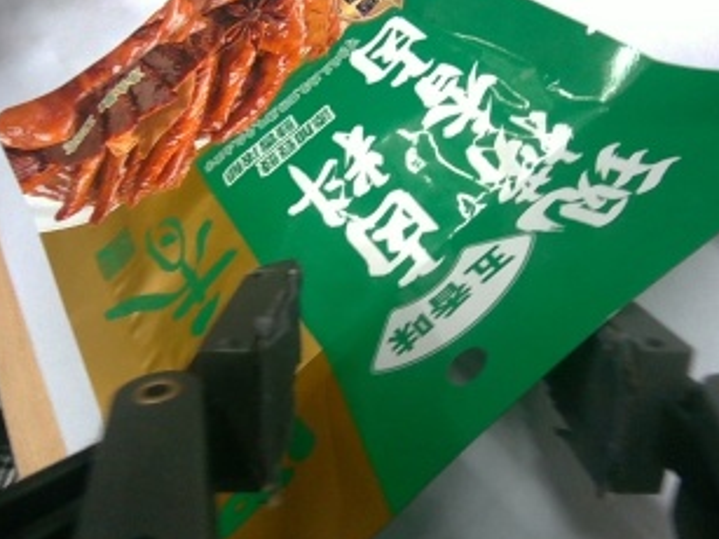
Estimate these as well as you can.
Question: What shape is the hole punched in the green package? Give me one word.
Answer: Round

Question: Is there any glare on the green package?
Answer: Yes, there is a bright patch of glare on the shiny green surface.

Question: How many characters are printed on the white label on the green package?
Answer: There are three characters on the white label.

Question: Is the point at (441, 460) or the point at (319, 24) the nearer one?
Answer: The point at (441, 460).

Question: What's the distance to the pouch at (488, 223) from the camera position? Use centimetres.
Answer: Roughly 11.7 cm from the viewpoint.

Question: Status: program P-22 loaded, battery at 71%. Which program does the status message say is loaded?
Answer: The loaded program is P-22.

